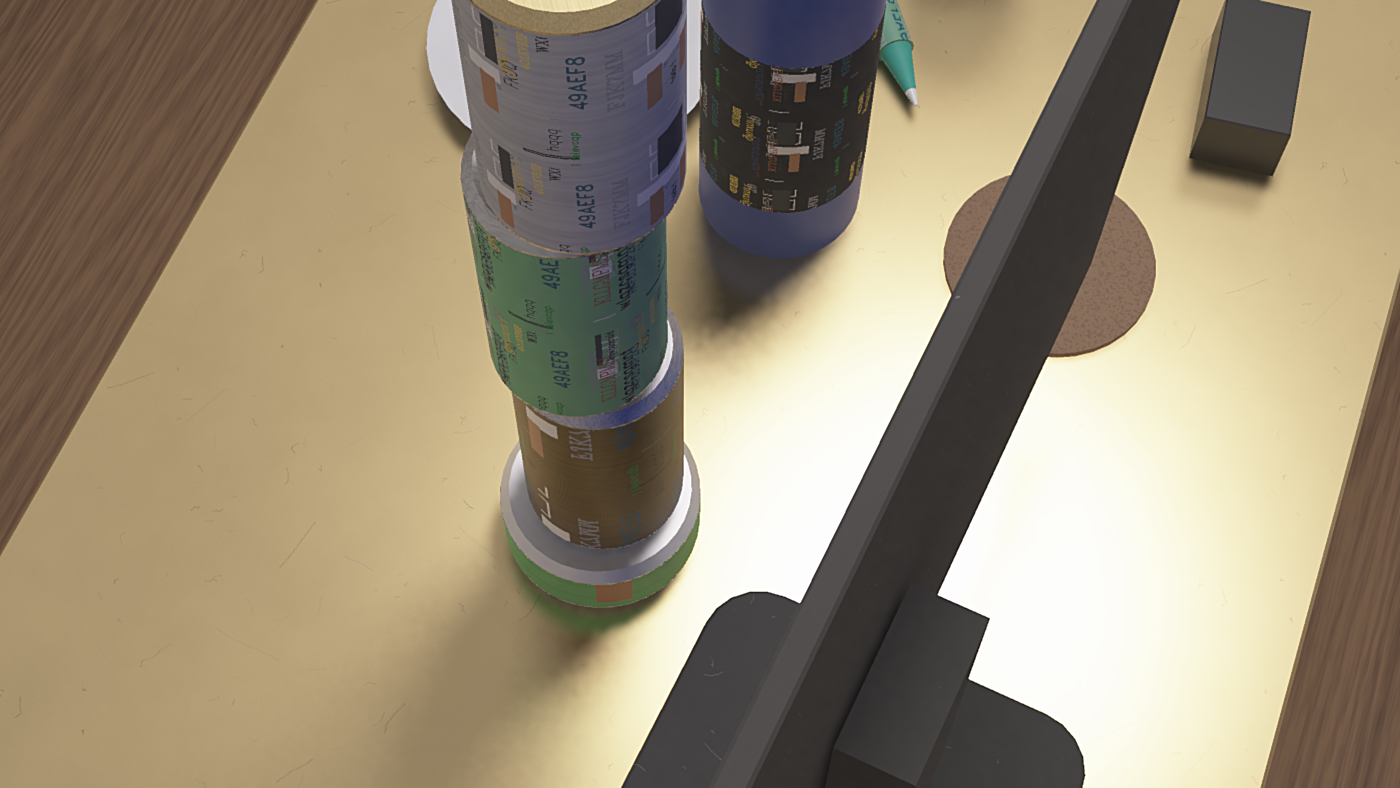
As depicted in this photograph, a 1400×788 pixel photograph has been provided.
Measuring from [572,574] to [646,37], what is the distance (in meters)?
0.353

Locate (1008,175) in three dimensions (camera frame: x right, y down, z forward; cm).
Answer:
(14.6, -10.3, 100.8)

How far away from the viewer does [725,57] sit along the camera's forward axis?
2.859 feet

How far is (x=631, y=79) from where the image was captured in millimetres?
589

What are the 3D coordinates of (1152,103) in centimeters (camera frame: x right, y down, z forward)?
(21.9, -14.0, 103.2)

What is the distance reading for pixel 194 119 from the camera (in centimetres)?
189.7

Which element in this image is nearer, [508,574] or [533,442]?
[533,442]

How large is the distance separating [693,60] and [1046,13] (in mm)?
179

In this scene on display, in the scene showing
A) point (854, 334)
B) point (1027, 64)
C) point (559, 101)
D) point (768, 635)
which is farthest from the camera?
point (1027, 64)

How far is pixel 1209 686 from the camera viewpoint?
89.9cm

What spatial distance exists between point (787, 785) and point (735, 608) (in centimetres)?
37.9

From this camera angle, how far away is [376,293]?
98.1 cm

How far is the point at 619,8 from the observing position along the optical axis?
56.3cm

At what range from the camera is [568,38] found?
1.849ft

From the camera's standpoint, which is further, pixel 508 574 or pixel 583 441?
pixel 508 574

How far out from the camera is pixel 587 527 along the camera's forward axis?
86.3cm

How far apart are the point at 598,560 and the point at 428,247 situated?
194 millimetres
